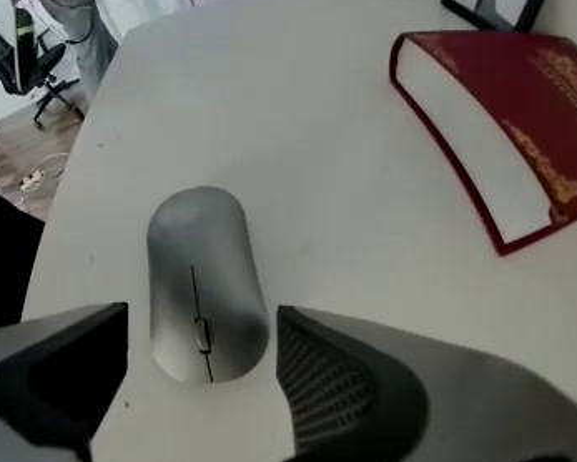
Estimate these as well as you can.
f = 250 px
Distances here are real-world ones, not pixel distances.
<question>What's the distance between the spot at [406, 326] and the spot at [290, 278]?</question>
<answer>Roughly 67 millimetres</answer>
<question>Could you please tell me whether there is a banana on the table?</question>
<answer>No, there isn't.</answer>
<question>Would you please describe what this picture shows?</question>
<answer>A gripper's two dark fingers are reaching toward a grey computer mouse on a white table, with a thick red book lying nearby.</answer>
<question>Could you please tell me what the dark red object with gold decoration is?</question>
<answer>It is a thick hardcover book.</answer>
<question>How far does the spot at [167, 17] sit from the computer mouse at [203, 265]?</question>
<answer>Roughly 504 millimetres</answer>
<question>In this picture, how far from the camera is the spot at [290, 278]?</question>
<answer>Roughly 144 millimetres</answer>
<question>How far off is the computer mouse at [203, 265] from whoever took this picture?</question>
<answer>Roughly 116 millimetres</answer>
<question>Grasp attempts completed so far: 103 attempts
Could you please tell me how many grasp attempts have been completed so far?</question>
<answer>103 attempts</answer>
